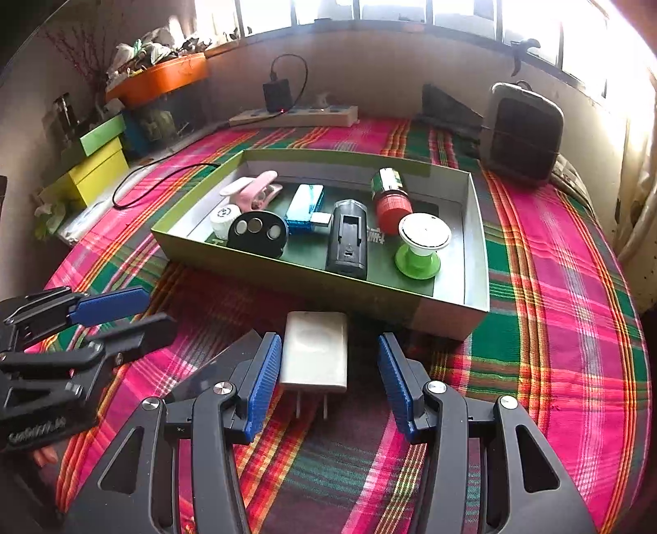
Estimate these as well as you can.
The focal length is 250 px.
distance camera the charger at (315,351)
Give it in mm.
117 millimetres
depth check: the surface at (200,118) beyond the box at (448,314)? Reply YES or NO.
YES
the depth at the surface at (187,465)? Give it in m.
0.093 metres
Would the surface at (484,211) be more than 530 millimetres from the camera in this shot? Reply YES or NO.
NO
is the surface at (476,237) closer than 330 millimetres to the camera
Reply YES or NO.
YES
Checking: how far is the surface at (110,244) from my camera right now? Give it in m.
0.227 metres
